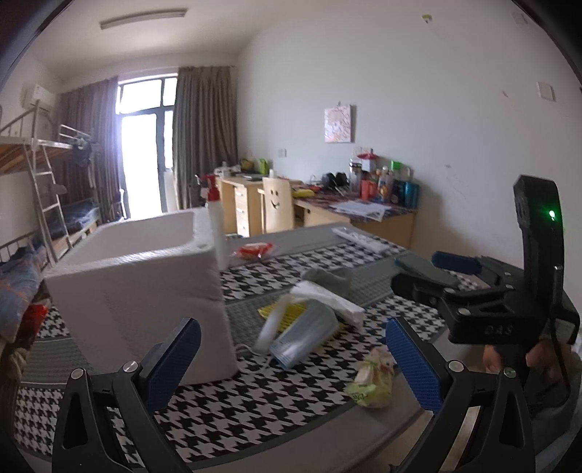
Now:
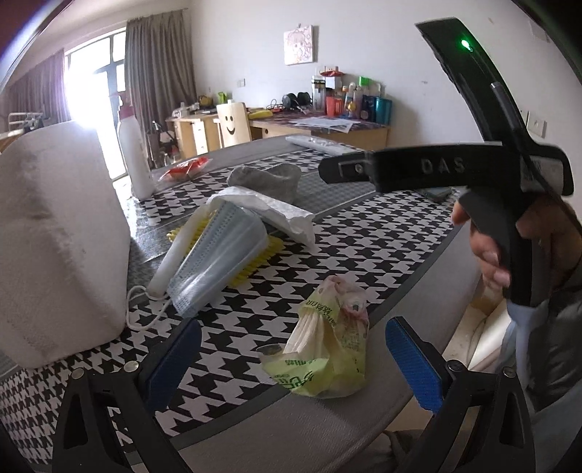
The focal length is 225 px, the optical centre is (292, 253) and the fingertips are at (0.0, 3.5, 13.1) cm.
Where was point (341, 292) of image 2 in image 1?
[381, 356]
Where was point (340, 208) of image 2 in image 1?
[377, 301]
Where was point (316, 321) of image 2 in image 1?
[370, 369]
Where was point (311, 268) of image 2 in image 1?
[360, 342]
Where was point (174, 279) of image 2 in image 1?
[276, 343]
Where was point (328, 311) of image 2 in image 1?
[376, 364]
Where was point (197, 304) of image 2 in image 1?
[295, 360]
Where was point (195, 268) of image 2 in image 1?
[293, 338]
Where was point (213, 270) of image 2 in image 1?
[307, 342]
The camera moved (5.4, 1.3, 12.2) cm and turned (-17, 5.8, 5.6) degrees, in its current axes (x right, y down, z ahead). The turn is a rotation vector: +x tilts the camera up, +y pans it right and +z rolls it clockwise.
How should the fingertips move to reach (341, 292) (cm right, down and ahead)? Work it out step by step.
Same point in image 1: (381, 356)
Lens distortion: too large to triangulate
Depth by eye ≈ 13.5 cm
Right of the camera = (x - centre x) * depth / focal length = (341 - 292) * 13.5 / 225 = 2.9 cm
Down from the camera = (y - centre y) * depth / focal length = (292 - 253) * 13.5 / 225 = 2.3 cm
From the fingertips = (right, down, depth) - fingertips = (2.9, 2.3, 13.5) - (0.0, 3.5, 13.1) = (2.9, -1.2, 0.4) cm
If I closed now, would that point be between the fingertips? maybe
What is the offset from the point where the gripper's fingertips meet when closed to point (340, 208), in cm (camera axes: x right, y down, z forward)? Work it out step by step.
Same point in image 1: (377, 301)
Lens distortion: too large to triangulate
Depth by eye ≈ 26.6 cm
Right of the camera ≈ 5.9 cm
Down from the camera ≈ -5.5 cm
From the fingertips = (right, down, depth) - fingertips = (5.9, -5.5, 26.6) - (0.0, 3.5, 13.1) = (5.9, -9.0, 13.5) cm
If I closed now, would that point be between the fingertips? no
